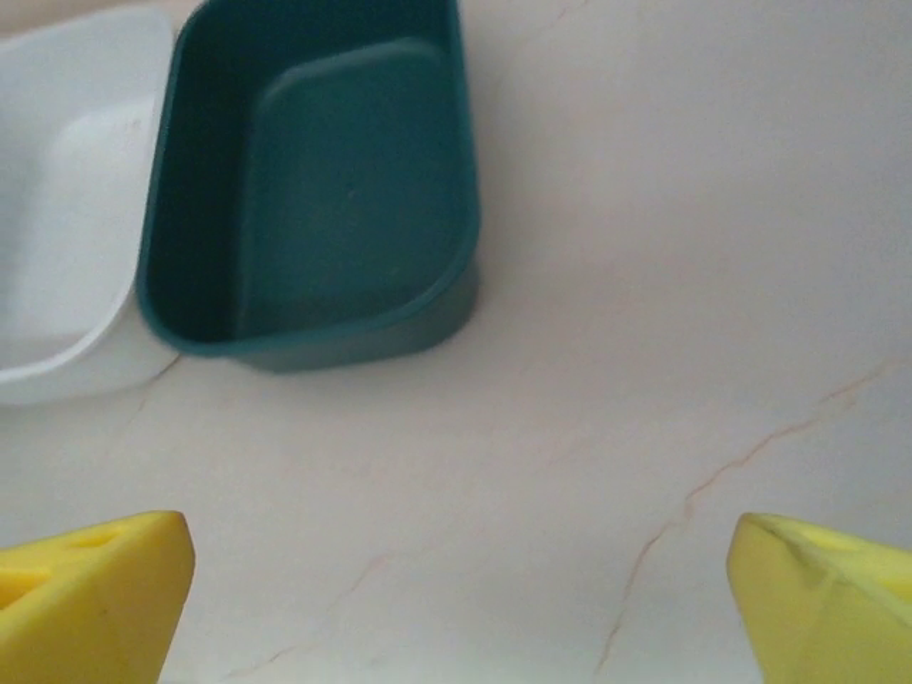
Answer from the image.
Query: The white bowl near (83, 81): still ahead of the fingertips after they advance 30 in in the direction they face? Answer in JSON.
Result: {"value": false}
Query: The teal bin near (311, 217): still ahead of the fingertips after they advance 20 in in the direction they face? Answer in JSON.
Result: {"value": false}
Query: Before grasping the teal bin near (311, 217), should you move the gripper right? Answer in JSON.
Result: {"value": false}
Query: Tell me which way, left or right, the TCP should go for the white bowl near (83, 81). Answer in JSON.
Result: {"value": "left"}
